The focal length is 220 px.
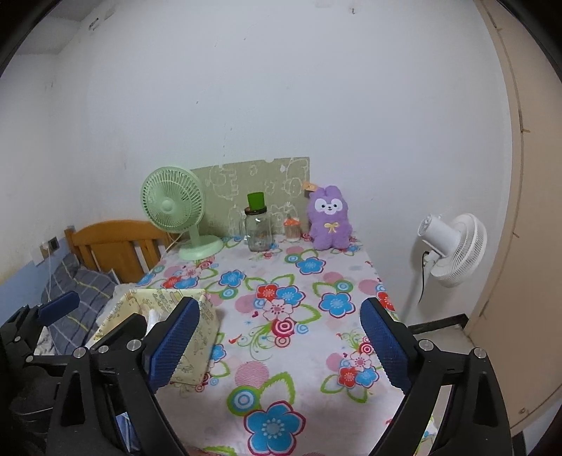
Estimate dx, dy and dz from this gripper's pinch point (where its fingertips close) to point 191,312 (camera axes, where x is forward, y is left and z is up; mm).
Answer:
(-25, 48, -2)

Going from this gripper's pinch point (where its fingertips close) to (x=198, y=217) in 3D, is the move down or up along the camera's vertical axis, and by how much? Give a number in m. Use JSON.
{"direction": "up", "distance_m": 0.107}

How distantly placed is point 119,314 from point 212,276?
11.74 inches

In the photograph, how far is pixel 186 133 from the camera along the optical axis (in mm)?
687

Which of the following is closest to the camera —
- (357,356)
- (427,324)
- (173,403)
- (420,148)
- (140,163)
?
(173,403)

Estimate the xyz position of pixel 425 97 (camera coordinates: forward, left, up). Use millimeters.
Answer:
(546, -558, 547)

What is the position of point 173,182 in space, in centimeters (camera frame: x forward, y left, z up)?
(54.4, 29.9, 16.4)

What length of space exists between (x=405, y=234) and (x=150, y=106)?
46.19 inches

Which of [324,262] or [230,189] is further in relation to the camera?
[230,189]

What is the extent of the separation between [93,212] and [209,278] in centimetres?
89.9

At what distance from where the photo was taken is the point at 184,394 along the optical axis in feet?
0.864

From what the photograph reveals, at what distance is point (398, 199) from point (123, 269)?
53.50 inches

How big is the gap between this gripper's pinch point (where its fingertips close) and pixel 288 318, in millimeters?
319

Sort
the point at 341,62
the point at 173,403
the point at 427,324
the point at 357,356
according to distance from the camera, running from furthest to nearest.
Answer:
the point at 427,324 → the point at 341,62 → the point at 357,356 → the point at 173,403

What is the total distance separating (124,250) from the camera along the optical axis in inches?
35.19

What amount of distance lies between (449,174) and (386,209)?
13.46 inches

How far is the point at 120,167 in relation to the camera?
2.455 feet

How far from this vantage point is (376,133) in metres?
0.640

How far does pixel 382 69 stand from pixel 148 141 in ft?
3.102

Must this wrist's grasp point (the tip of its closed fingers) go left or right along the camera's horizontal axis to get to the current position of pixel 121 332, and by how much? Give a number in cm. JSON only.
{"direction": "left", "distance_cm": 9.9}

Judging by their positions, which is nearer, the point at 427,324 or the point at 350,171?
the point at 350,171

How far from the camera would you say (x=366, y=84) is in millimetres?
566

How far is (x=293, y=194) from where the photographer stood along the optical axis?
0.764 metres

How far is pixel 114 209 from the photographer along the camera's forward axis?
83.7 cm

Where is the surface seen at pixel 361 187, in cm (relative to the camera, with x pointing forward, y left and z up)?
(73.0, -29.8, 19.1)

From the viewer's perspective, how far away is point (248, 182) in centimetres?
75.7

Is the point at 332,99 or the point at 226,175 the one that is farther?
the point at 226,175
